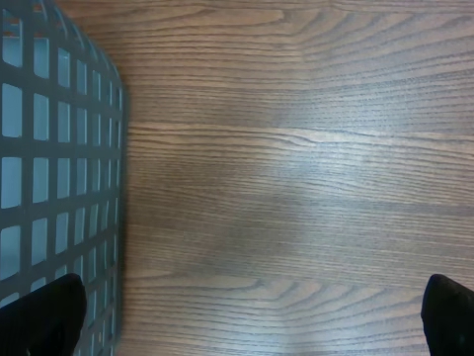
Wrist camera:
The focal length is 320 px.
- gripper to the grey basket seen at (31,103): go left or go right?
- Left for the grey basket seen at (31,103).
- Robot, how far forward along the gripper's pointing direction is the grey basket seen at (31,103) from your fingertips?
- Close to 4.8 inches.
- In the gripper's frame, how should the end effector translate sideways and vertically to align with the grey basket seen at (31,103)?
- The gripper should go 5.2 inches to the left and 1.1 inches up.
